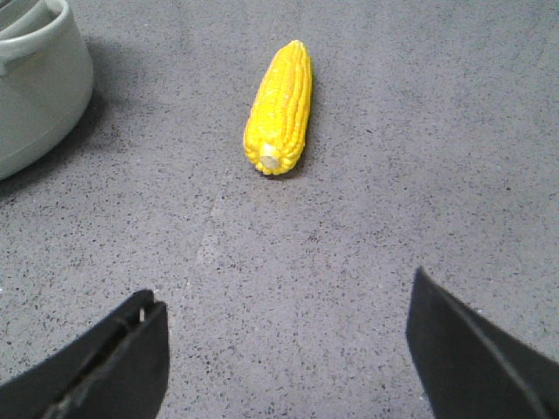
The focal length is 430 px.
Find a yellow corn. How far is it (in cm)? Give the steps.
Pixel: (276, 124)
Edge pixels: (253, 103), (309, 111)
Size in the image = sqrt((309 - 253)**2 + (111 - 103)**2) = 57 px
Real size ~ 5.0 cm
Depth = focal length * real size / size in the image = 430 * 5.0 / 57 = 37.7 cm
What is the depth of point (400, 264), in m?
0.312
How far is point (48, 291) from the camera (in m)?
0.302
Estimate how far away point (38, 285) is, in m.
0.305
